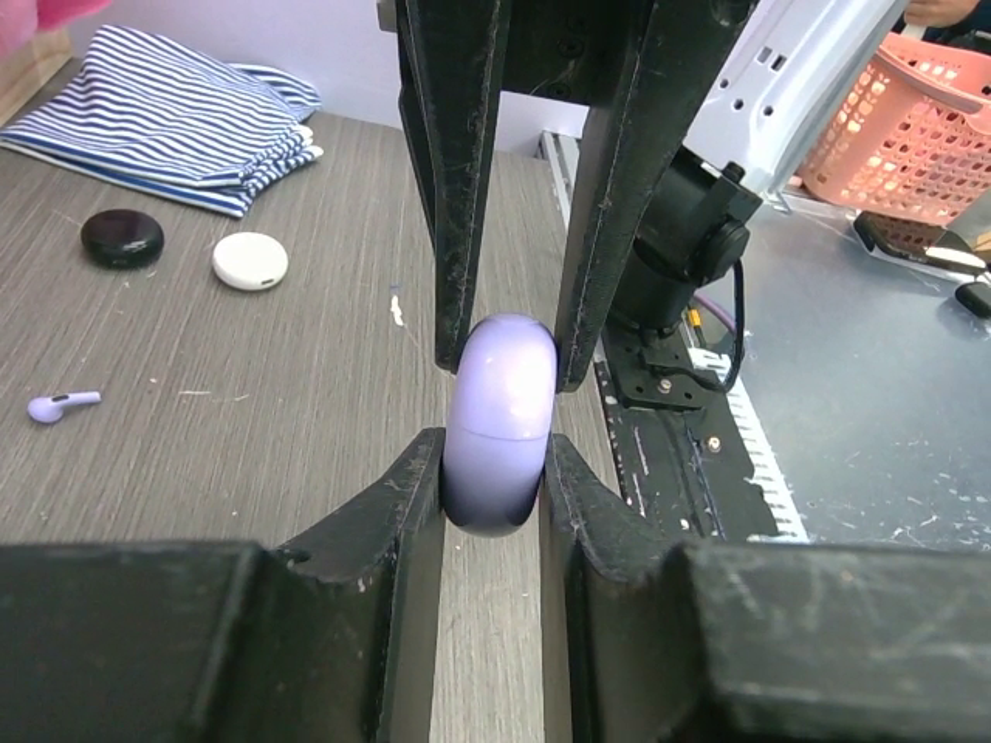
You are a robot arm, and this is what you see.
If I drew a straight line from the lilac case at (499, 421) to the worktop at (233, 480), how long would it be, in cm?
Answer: 26.3 centimeters
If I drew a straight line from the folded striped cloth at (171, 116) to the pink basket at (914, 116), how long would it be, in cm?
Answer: 78.2 centimeters
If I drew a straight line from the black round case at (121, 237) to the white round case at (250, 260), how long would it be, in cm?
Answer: 8.2 centimeters
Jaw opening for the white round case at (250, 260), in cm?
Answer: 5.1 centimeters
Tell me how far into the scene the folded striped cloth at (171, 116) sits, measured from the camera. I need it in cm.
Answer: 50.4 centimeters
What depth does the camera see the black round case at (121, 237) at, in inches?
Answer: 15.8 inches
